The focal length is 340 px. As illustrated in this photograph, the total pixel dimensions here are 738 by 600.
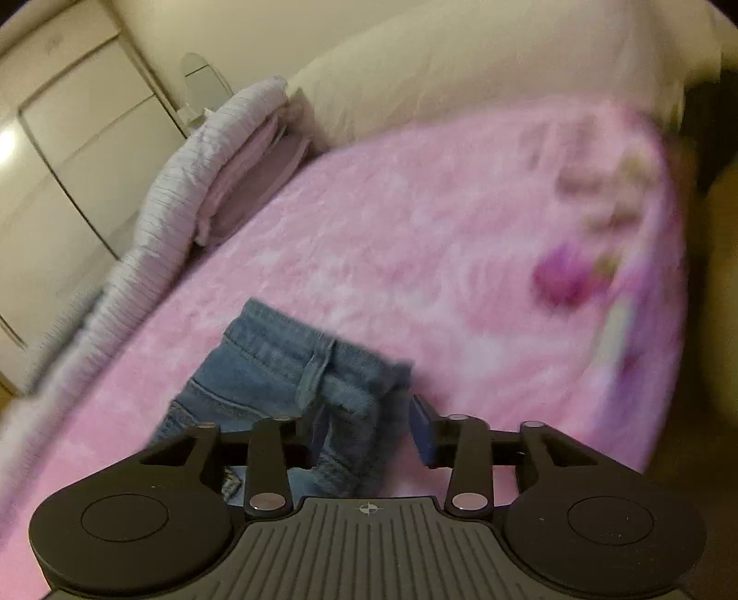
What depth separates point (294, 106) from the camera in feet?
2.670

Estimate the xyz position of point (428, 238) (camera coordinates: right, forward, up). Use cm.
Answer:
(5.7, 32.4, 7.8)

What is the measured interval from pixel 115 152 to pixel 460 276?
7.324ft

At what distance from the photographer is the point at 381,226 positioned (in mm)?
400

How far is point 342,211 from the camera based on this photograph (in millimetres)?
510

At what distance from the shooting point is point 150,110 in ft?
4.959

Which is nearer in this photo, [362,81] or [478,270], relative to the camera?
[478,270]

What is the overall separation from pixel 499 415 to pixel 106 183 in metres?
2.289

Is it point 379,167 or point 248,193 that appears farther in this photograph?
point 248,193

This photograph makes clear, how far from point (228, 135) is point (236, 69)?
749 mm

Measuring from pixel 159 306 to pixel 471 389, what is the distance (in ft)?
2.480

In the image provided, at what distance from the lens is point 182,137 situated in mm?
1698

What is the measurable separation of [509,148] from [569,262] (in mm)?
239

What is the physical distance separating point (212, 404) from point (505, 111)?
58.6 cm

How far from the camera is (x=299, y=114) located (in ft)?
2.744

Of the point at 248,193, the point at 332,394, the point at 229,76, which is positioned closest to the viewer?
the point at 332,394

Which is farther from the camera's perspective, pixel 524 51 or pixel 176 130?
pixel 176 130

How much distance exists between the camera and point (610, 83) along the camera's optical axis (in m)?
0.344

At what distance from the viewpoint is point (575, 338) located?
6.81 inches

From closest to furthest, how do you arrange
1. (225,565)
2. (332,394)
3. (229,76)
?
(225,565) < (332,394) < (229,76)

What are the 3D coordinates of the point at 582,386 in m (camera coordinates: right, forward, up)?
(0.110, 0.152, -0.035)

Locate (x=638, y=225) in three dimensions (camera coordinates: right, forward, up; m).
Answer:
(0.203, 0.194, 0.070)

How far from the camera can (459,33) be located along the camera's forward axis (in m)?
0.457
